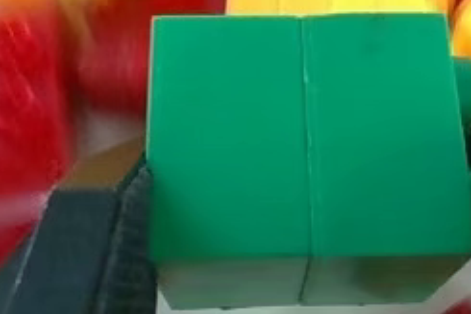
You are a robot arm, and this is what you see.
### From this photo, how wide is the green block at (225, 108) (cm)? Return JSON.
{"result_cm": 1.8}

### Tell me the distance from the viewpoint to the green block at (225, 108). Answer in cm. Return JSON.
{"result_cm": 9.2}

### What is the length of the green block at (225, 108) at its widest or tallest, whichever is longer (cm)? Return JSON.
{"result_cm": 3.8}

